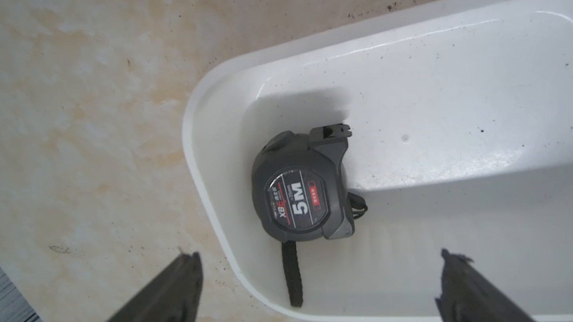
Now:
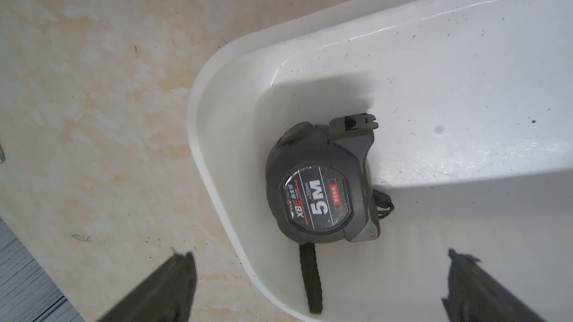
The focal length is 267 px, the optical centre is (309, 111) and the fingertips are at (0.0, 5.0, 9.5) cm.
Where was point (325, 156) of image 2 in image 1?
[305, 161]
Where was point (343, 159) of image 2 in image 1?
[321, 163]
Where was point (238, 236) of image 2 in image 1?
[226, 235]
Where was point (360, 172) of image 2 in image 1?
[336, 175]
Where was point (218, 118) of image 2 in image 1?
[209, 127]
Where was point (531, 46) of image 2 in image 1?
[476, 68]
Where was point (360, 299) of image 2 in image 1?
[339, 293]
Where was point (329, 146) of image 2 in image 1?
[309, 152]
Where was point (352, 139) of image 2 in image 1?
[329, 145]
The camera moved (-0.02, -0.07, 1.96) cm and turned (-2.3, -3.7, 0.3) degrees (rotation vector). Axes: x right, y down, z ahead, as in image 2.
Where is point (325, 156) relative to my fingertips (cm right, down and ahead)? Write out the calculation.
Match in image 1: (305, 161)
Lens distortion: small
Corrected for the turn = (305, 161) rotated by (2.3, 3.7, -0.3) degrees = (322, 150)
Disparity in y = 150 - 156 = -6 px, too small to triangulate
Depth by eye ~ 14.5 cm
Right of the camera = (x - centre x) * depth / focal length = (325 - 309) * 14.5 / 267 = 0.9 cm
Down from the camera = (y - centre y) * depth / focal length = (156 - 111) * 14.5 / 267 = 2.4 cm
Offset = (right, down, depth) - fingertips = (0.9, 2.4, 14.5) - (0.0, 5.0, 9.5) = (0.9, -2.6, 5.0) cm
If I closed now, would that point be between the fingertips? no
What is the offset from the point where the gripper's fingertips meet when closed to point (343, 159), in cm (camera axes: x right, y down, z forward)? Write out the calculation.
Match in image 1: (321, 163)
Lens distortion: small
Corrected for the turn = (321, 163) rotated by (2.3, 3.7, -0.3) degrees = (338, 152)
Disparity in y = 152 - 159 = -7 px, too small to triangulate
Depth by eye ~ 14.4 cm
Right of the camera ~ 1.8 cm
Down from the camera ~ 2.4 cm
Offset = (right, down, depth) - fingertips = (1.8, 2.4, 14.4) - (0.0, 5.0, 9.5) = (1.8, -2.6, 4.9) cm
If I closed now, would that point be between the fingertips? no
